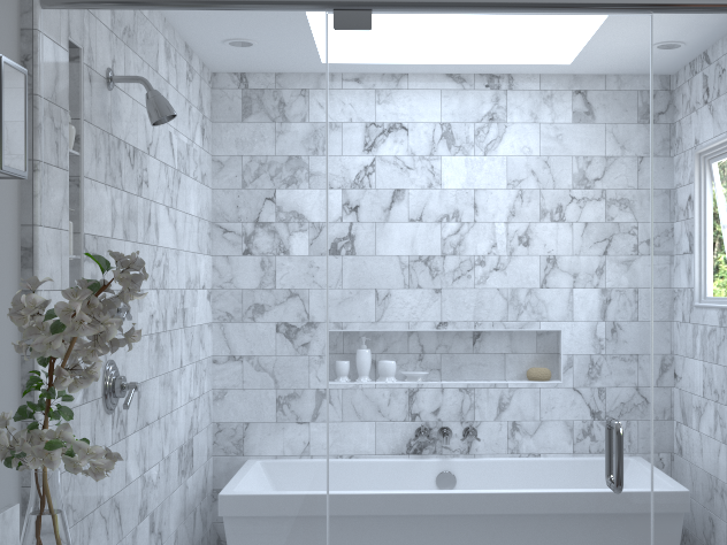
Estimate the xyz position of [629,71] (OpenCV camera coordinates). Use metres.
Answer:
(2.02, -1.52, 7.65)

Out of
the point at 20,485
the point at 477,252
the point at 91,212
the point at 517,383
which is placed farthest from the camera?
the point at 477,252

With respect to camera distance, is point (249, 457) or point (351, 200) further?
point (351, 200)

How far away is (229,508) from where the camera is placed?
19.0ft

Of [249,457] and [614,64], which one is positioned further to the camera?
[614,64]

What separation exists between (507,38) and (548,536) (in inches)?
152

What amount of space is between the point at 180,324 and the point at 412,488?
177 centimetres

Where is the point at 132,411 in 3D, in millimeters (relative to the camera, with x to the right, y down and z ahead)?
(-1257, 759, 5653)

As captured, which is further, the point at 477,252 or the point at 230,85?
the point at 230,85

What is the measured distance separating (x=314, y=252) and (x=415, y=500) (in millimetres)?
2196

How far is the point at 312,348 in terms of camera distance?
681cm

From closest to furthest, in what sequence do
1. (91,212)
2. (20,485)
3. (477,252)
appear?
(20,485), (91,212), (477,252)

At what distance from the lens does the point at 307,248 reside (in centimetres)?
716

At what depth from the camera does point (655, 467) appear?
616 centimetres

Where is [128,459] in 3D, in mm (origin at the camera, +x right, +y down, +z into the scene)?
(-1245, 993, 5489)

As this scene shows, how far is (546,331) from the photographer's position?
683cm

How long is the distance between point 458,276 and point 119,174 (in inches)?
90.6

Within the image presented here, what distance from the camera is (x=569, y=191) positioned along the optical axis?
23.7ft

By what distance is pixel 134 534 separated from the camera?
212 inches

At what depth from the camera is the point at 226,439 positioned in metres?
6.71

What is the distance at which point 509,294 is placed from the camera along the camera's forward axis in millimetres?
6850

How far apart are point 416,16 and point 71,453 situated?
616cm

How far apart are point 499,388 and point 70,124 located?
3.10 meters
